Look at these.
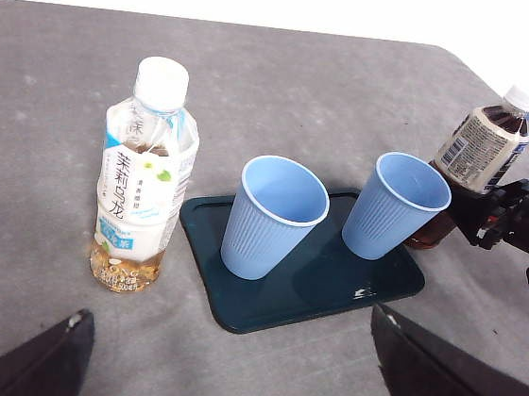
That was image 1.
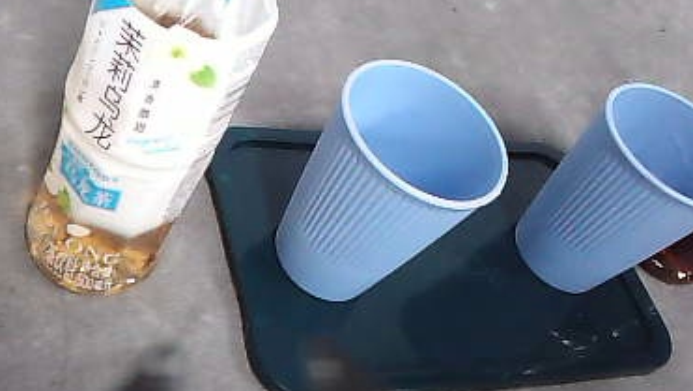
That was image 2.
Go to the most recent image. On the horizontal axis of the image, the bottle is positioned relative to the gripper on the left.
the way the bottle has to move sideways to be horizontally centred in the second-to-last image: right.
